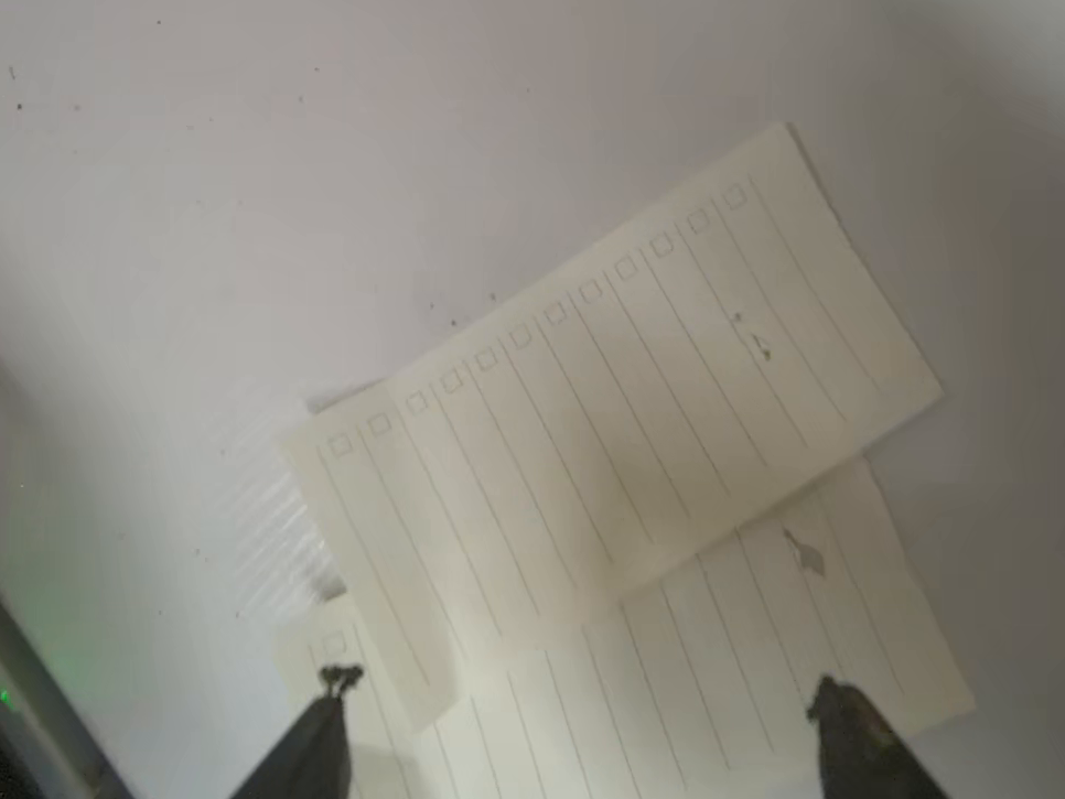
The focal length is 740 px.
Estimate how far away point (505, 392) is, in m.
0.18
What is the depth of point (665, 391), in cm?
17.1
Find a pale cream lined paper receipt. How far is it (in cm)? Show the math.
Location: (653, 395)
Edge pixels: (348, 583), (860, 261)
Apparent size = sqrt((860 - 348)^2 + (583 - 261)^2) = 605 px
Real size: about 13.8 cm
Depth = focal length * real size / apparent size = 740 * 13.8 / 605 = 16.9 cm
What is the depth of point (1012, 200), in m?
0.17
